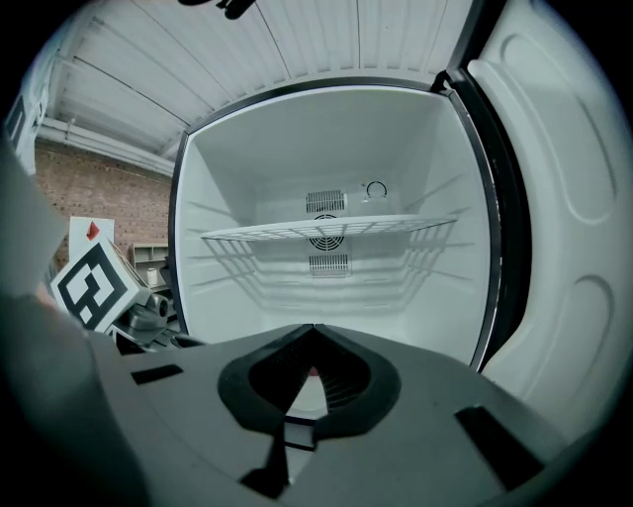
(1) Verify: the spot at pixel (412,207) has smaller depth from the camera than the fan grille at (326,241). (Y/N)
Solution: Y
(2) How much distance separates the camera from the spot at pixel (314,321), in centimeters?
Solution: 34.1 cm
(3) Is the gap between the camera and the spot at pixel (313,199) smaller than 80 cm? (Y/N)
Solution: Y
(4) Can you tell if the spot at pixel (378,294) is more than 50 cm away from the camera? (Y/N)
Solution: N
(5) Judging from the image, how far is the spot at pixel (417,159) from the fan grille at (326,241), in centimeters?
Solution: 23.3 cm
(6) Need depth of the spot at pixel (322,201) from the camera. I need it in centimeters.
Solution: 33.3 cm
